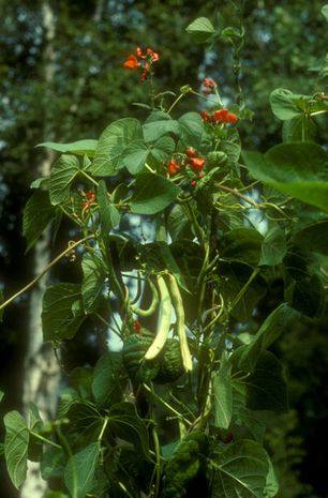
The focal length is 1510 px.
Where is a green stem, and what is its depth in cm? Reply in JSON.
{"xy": [244, 288], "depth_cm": 254.1}
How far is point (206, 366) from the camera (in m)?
2.496
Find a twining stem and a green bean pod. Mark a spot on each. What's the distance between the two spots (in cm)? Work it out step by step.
Twining stem: at (166, 405), depth: about 247.7 cm
Green bean pod: at (180, 322), depth: about 244.5 cm
Gap across the image: about 13.9 cm
Depth gap = 247.7 - 244.5 = 3.2 cm
Distance = sqrt(gap across the image^2 + depth gap^2) = sqrt(13.9^2 + 3.2^2) = 14.3 cm
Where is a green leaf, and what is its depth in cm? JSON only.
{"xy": [16, 447], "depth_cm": 252.9}
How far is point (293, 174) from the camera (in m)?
2.048
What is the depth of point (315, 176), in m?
2.098
